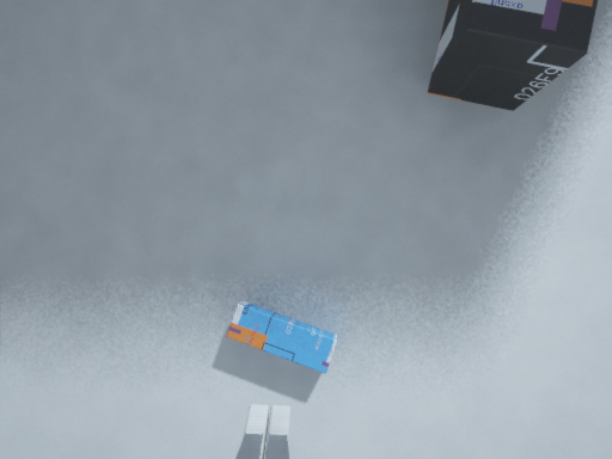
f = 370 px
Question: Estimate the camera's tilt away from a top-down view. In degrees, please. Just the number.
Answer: 5

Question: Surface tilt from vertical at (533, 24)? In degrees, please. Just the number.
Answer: 90

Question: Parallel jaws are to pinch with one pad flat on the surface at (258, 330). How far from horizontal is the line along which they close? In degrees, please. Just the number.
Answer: 90

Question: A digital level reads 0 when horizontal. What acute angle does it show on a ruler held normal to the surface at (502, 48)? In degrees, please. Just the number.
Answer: 0

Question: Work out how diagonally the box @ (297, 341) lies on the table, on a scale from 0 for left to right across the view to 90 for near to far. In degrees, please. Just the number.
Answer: 19

